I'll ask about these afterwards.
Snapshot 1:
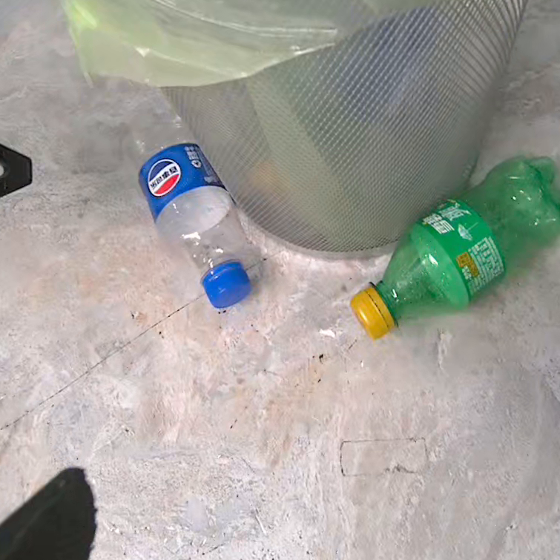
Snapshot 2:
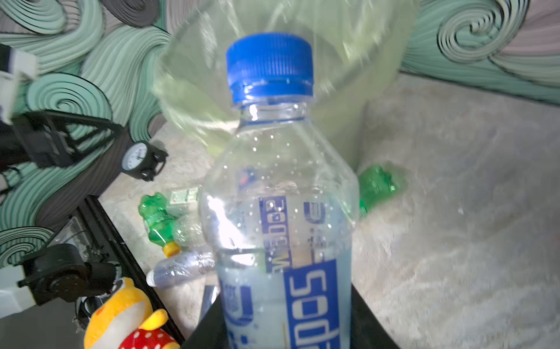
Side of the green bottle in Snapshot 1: right.
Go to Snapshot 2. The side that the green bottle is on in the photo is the left.
